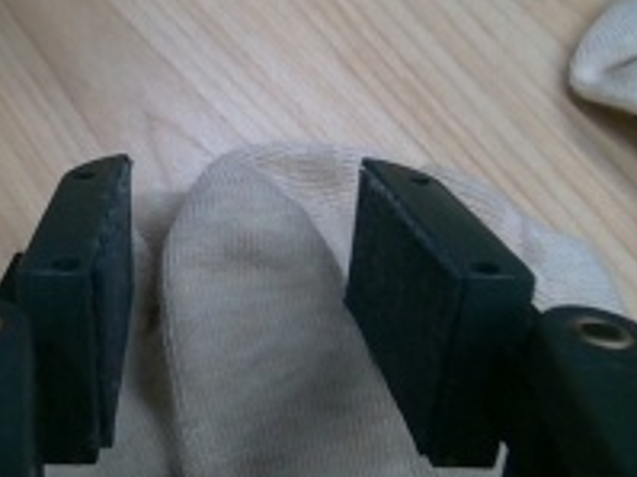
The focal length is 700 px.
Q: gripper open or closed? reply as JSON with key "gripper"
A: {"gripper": "open"}
Q: which is nearer, point x=136, y=132 or the small cream knitted sock @ x=280, y=337
A: the small cream knitted sock @ x=280, y=337
Q: How far back from the lens is point x=366, y=177, in inches?
A: ~4 inches
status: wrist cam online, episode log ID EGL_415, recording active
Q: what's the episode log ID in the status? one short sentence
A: The episode log ID is EGL_415.
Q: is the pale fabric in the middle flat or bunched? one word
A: bunched
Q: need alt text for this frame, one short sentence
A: Two dark gripper fingers on either side of pale knitted fabric on a light wood-grain surface.
